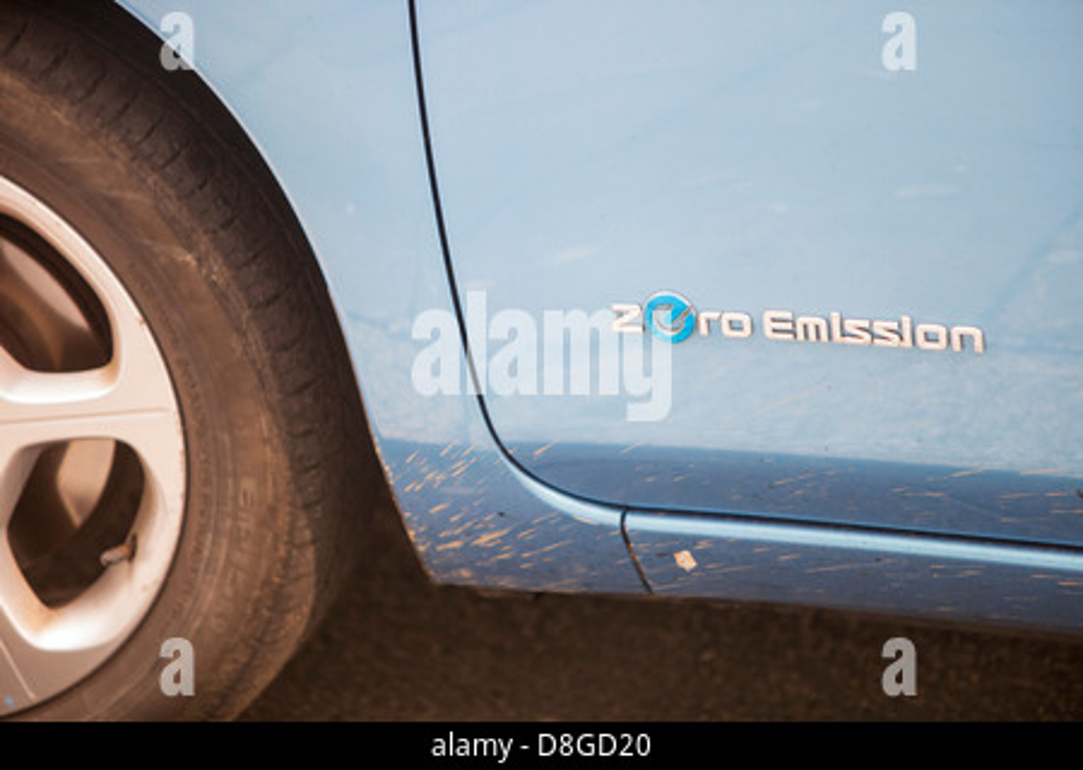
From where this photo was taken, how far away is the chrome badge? 1.39 meters
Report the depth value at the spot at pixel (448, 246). 1.42 meters
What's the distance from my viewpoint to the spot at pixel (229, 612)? 1.58 meters
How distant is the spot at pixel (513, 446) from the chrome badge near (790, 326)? 0.24 meters
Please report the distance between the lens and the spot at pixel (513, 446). 1.47 meters
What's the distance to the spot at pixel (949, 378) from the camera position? 1.38 meters
